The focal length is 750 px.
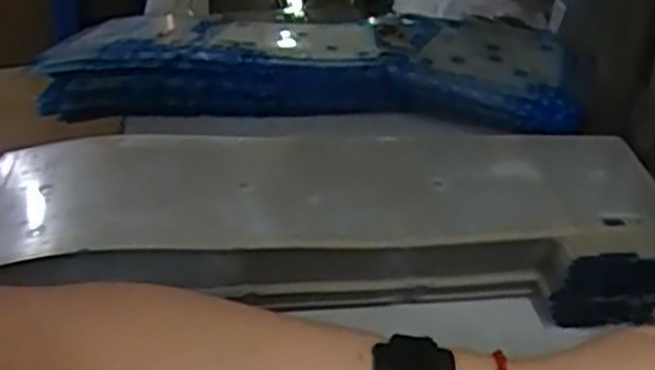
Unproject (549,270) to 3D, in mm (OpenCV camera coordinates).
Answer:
(137, 53, 460)

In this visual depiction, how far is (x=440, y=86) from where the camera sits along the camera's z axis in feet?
1.962

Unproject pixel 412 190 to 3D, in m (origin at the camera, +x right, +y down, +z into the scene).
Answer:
(0.054, 0.004, 0.477)

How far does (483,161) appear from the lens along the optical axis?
0.505 m

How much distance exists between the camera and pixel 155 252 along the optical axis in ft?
1.415

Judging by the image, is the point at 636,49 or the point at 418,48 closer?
the point at 636,49

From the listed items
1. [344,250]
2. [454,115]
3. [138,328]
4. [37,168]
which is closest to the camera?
[138,328]

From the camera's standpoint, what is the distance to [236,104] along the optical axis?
637mm

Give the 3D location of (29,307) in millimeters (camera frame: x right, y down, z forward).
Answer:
(-137, 56, 348)

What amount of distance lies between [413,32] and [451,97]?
129 mm

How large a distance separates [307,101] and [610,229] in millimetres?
294

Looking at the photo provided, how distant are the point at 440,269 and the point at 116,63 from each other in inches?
13.52

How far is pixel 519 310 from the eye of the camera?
0.475m

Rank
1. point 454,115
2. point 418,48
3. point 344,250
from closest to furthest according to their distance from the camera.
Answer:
1. point 344,250
2. point 454,115
3. point 418,48

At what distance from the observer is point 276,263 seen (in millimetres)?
443

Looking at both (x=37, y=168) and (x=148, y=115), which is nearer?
(x=37, y=168)

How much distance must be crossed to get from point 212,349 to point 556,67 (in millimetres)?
426

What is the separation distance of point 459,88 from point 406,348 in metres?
0.297

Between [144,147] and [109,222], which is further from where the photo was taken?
[144,147]

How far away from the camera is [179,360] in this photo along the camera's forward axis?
32.7 cm

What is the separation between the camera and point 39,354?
0.324m

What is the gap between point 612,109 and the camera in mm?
573

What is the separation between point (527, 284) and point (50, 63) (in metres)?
0.435
